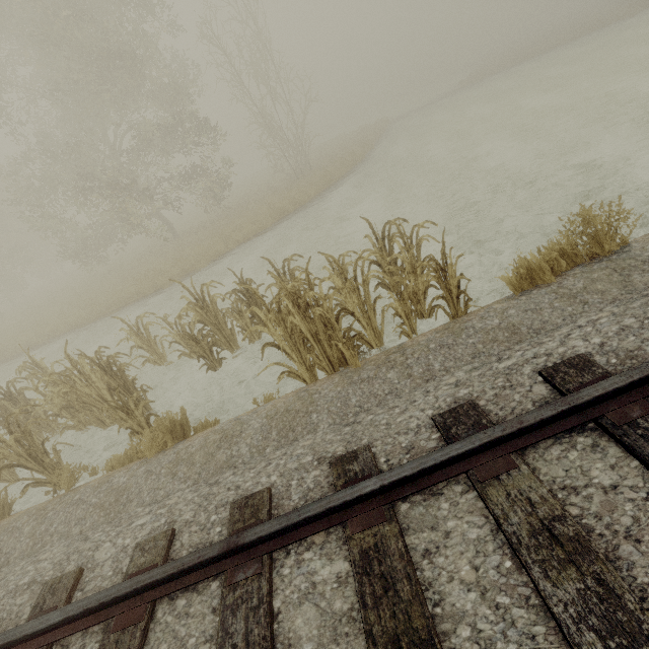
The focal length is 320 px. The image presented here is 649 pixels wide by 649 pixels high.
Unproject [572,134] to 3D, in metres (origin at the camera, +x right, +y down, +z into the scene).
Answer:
(7.74, -5.93, 10.12)

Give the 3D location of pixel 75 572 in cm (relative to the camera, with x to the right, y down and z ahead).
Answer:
(-233, 232, 304)

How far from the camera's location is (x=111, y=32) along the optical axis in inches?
612

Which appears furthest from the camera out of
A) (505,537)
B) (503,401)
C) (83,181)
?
(83,181)

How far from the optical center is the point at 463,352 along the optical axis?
3586mm

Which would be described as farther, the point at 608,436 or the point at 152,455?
the point at 152,455

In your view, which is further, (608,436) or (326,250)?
(326,250)

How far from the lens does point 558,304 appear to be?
3588 millimetres

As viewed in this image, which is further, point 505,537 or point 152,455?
point 152,455

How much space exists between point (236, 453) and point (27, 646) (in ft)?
6.87

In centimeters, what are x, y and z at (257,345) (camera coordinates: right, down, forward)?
(-146, 45, 704)

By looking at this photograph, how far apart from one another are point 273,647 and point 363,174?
741 inches

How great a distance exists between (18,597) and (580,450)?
513 centimetres

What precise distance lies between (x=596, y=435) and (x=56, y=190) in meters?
25.4

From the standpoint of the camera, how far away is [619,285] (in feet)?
11.4

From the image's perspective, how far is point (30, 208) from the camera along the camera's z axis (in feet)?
60.1

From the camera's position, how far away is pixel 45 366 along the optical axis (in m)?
7.73

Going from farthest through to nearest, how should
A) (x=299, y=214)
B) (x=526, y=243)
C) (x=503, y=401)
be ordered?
(x=299, y=214) → (x=526, y=243) → (x=503, y=401)

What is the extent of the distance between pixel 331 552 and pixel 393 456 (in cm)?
86

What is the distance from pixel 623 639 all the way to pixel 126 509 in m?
4.34

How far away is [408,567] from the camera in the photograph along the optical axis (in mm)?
2043

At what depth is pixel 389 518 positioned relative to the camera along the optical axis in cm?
232
